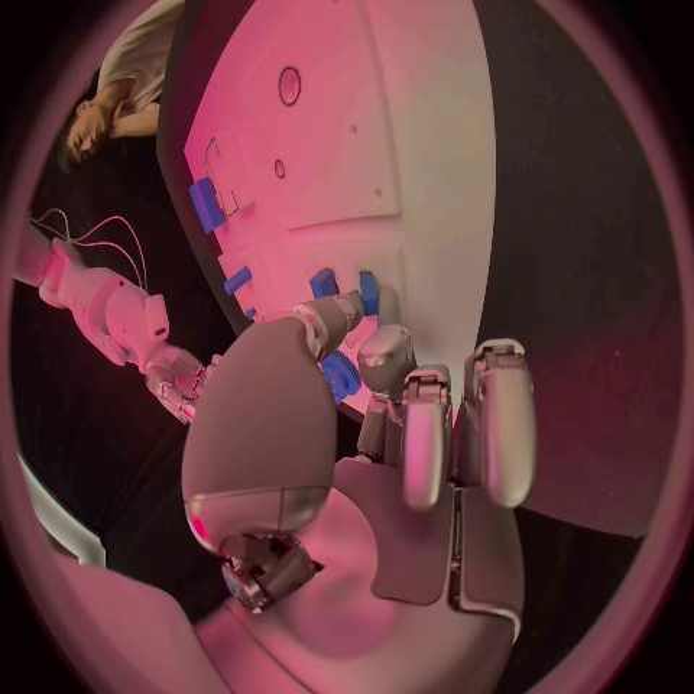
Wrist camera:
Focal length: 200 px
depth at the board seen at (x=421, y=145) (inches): 2.9
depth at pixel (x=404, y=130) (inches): 2.9
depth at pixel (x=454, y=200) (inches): 3.2
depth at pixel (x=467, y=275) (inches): 3.9
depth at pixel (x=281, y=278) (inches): 8.6
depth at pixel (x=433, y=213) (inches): 3.6
